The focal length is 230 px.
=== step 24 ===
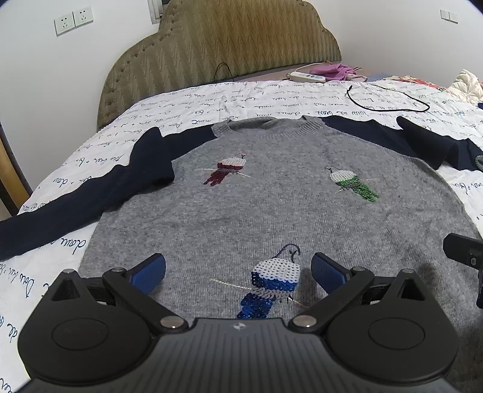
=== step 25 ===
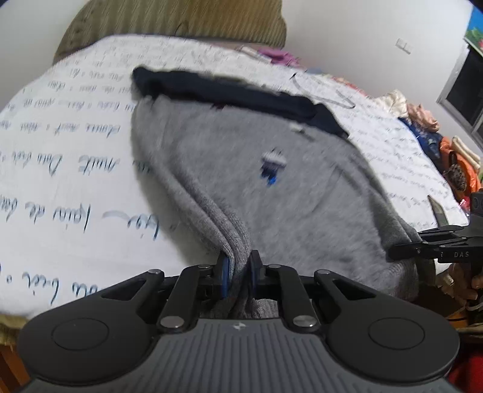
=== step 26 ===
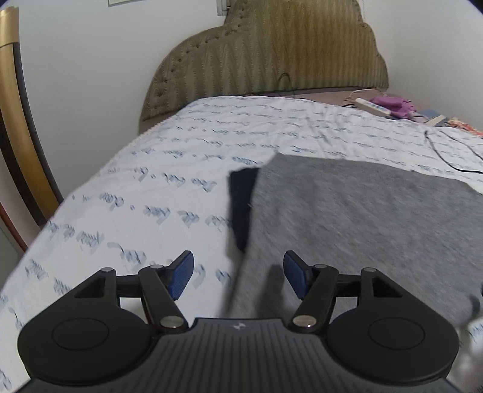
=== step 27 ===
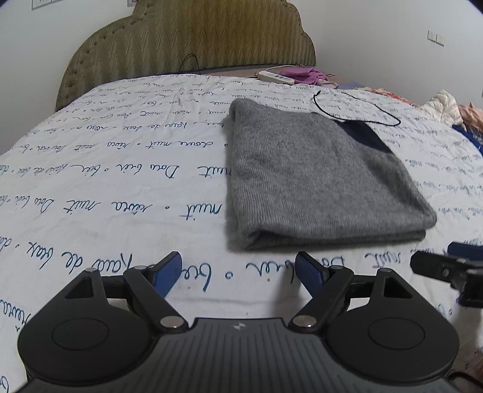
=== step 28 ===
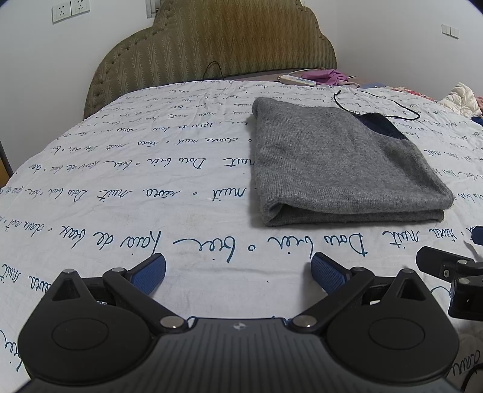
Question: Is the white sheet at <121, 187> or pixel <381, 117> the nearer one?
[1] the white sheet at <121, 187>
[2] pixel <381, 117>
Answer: 1

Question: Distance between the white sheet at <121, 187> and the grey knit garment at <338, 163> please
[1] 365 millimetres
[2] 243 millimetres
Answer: 2

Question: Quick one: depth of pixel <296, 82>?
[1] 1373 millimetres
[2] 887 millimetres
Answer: 2

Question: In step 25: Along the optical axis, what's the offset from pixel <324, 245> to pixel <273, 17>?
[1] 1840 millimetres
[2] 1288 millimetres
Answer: 2

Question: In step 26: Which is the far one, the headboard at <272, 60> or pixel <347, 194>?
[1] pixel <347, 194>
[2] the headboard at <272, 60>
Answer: 2

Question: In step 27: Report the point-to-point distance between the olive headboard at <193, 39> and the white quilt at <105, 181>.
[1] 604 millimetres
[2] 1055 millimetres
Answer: 2

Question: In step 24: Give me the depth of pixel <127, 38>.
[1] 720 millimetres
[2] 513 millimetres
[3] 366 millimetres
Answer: 1

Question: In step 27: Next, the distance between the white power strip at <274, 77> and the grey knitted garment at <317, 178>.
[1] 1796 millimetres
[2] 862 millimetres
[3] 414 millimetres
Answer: 2

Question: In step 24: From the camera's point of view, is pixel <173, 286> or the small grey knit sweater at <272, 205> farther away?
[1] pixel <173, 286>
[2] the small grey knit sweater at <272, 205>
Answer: 2

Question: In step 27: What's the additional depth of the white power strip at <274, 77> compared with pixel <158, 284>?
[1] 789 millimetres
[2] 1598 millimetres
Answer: 1

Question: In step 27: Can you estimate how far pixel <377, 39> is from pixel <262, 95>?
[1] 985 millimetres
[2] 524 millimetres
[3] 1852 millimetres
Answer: 3

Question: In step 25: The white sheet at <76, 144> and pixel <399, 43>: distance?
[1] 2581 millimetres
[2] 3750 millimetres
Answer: 1

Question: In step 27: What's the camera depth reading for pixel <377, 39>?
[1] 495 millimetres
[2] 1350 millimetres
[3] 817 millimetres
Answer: 2

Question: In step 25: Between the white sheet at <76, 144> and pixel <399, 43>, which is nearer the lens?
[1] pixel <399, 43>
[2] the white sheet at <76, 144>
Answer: 2

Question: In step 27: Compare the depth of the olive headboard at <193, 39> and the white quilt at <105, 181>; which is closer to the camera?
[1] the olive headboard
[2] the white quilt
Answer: 2

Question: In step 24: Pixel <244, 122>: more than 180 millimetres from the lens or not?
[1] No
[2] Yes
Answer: 2

